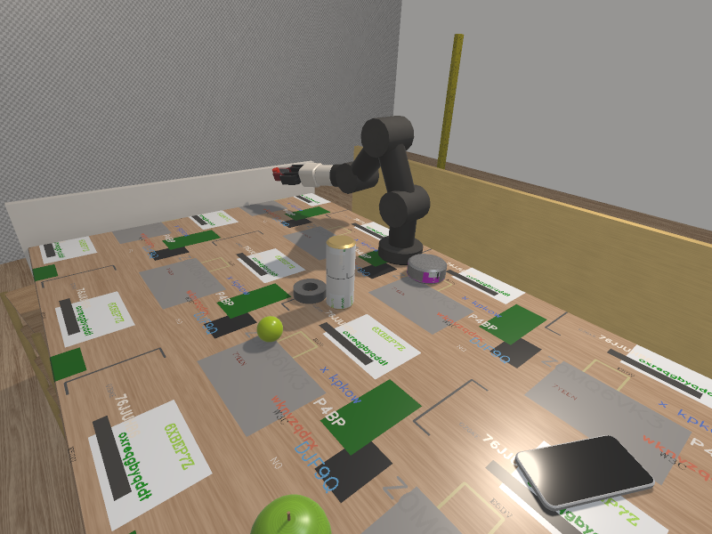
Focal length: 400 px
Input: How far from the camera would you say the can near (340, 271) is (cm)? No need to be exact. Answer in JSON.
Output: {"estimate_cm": 71}
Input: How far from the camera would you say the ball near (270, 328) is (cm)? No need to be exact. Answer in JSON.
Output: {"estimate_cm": 63}
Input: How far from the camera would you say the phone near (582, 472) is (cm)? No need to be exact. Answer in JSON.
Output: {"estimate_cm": 46}
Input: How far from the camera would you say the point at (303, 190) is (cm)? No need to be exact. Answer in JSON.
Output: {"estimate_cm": 135}
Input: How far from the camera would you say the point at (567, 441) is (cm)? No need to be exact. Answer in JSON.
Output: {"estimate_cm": 50}
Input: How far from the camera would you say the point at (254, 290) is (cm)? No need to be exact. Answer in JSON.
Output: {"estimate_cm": 80}
